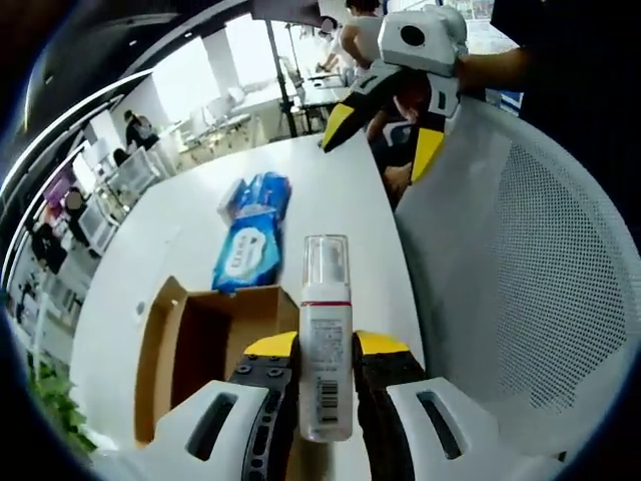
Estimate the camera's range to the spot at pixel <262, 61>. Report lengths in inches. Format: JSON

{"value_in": 125.8}

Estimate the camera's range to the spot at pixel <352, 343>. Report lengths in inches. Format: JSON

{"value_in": 3.8}

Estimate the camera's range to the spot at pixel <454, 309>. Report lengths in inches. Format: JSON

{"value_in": 9.6}

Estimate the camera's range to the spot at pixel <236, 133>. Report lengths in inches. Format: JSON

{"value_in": 129.9}

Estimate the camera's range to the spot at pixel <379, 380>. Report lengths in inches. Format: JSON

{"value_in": 2.5}

